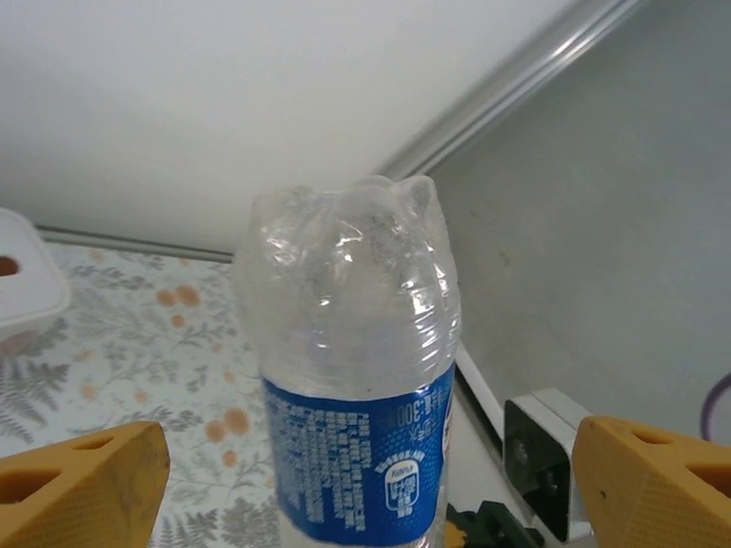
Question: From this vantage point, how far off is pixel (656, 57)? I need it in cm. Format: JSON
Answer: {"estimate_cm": 69.9}

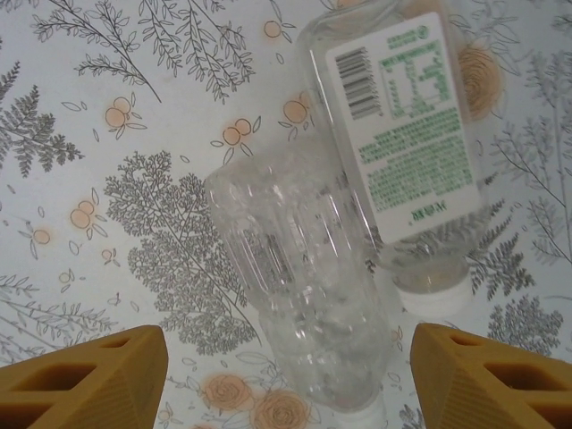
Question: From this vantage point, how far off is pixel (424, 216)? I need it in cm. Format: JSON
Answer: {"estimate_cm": 16.8}

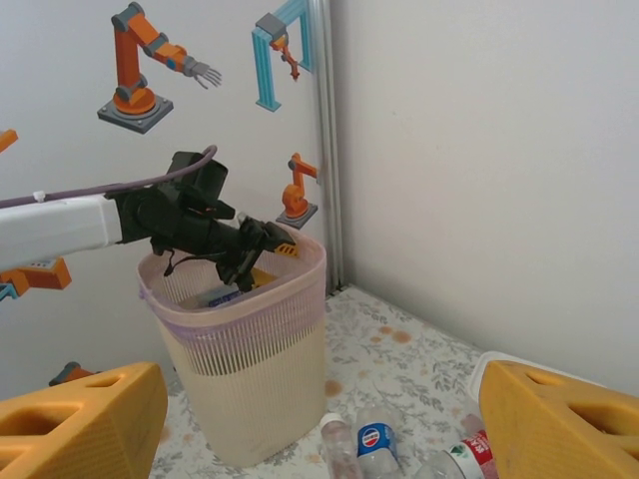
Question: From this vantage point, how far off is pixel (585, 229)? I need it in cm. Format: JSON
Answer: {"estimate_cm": 61.0}

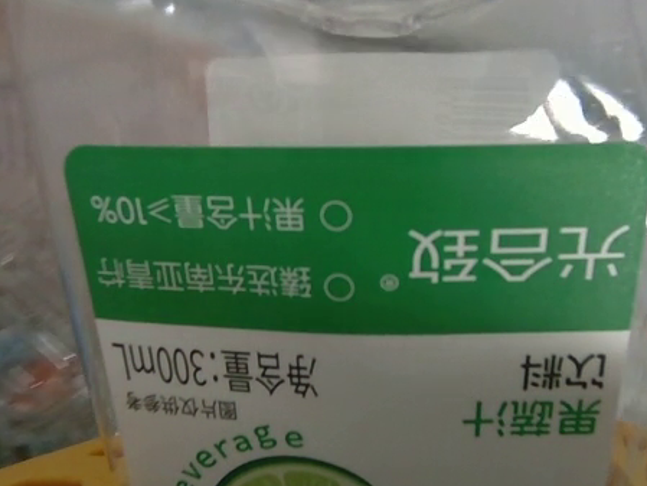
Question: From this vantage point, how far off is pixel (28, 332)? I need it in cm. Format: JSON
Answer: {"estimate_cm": 25.0}

